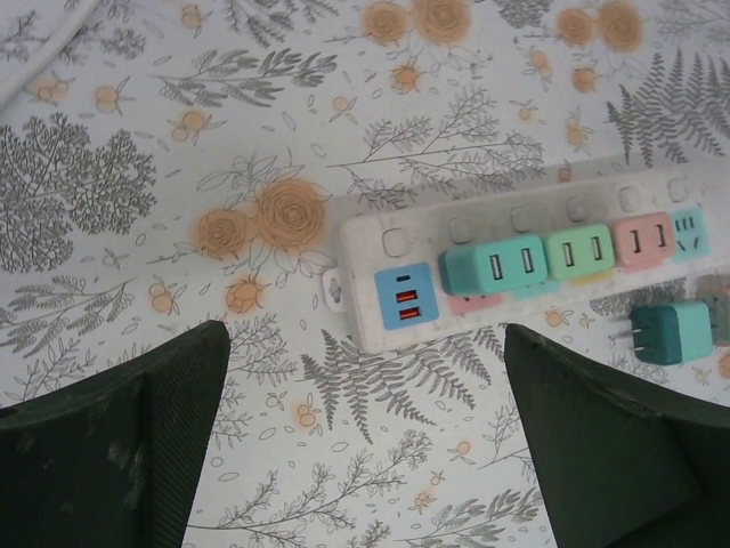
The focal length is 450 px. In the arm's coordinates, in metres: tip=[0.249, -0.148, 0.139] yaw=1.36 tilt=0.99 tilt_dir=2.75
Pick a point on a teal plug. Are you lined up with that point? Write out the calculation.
Teal plug: at (673, 333)
Where the gripper would land, going straight down: (311, 324)
Offset right in the image ≈ 0.247 m
Offset up in the image ≈ -0.007 m
Image right, in the arm's axes = (cos(yaw), sin(yaw)) = (cos(1.36), sin(1.36)) = (0.209, 0.978)
Image up, in the arm's axes = (-sin(yaw), cos(yaw)) = (-0.978, 0.209)
Move = offset right · image right + offset up · image up = 0.247 · (0.209, 0.978) + (-0.007) · (-0.978, 0.209) = (0.058, 0.240) m
New position = tip + move = (0.249, -0.148) + (0.058, 0.240) = (0.307, 0.092) m
Length of the move = √(0.058² + 0.240²) = 0.247 m
Lined up (within 0.02 m)? 0.247 ≥ 0.02, so no
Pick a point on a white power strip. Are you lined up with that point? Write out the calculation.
White power strip: at (408, 239)
Where the gripper would land, going straight down: (311, 324)
Offset right in the image ≈ 0.052 m
Offset up in the image ≈ 0.049 m
Image right, in the arm's axes = (cos(yaw), sin(yaw)) = (cos(1.36), sin(1.36)) = (0.209, 0.978)
Image up, in the arm's axes = (-sin(yaw), cos(yaw)) = (-0.978, 0.209)
Move = offset right · image right + offset up · image up = 0.052 · (0.209, 0.978) + 0.049 · (-0.978, 0.209) = (-0.037, 0.061) m
New position = tip + move = (0.249, -0.148) + (-0.037, 0.061) = (0.212, -0.087) m
Length of the move = √((-0.037)² + 0.061²) = 0.071 m
Lined up (within 0.02 m)? 0.071 ≥ 0.02, so no
